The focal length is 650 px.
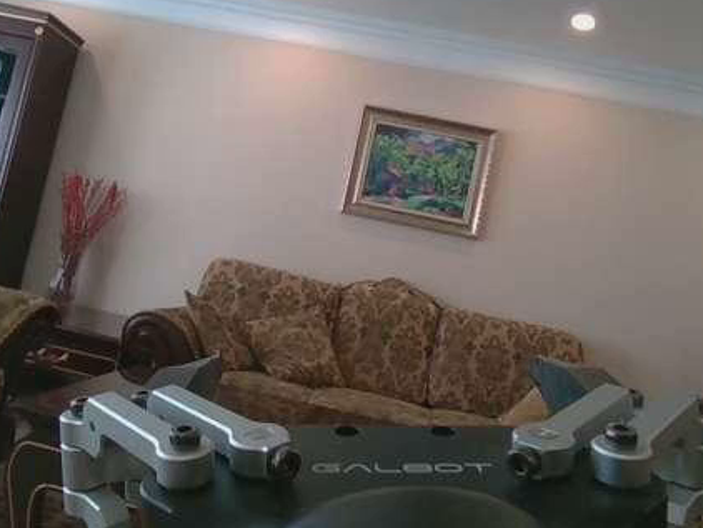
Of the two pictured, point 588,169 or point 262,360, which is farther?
point 588,169

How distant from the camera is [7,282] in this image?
367.1cm

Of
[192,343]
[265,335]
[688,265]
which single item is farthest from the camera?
[688,265]

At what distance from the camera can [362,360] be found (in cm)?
341.0

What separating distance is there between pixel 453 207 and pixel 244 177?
1241 millimetres

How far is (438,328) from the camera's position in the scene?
11.380ft

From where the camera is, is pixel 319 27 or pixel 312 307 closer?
pixel 312 307

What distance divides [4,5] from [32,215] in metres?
1.195

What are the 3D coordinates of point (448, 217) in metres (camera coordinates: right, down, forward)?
(0.559, -0.272, 3.753)

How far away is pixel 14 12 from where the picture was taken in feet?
11.376

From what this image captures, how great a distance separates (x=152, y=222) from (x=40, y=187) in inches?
27.66

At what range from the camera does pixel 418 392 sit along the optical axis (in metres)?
3.390

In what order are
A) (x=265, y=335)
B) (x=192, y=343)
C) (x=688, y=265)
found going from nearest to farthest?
(x=192, y=343)
(x=265, y=335)
(x=688, y=265)

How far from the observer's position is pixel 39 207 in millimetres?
3864

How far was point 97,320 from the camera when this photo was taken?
132.56 inches

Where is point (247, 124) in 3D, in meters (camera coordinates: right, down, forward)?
(-0.622, -0.839, 3.849)

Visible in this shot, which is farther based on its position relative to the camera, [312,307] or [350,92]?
[350,92]

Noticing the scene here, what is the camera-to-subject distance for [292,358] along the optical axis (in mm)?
3170

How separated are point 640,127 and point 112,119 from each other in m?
3.129

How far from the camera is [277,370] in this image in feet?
10.244

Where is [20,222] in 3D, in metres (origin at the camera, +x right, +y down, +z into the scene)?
(-1.910, -0.242, 3.730)

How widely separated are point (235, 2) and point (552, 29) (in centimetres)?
186.0

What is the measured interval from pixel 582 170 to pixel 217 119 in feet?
7.094
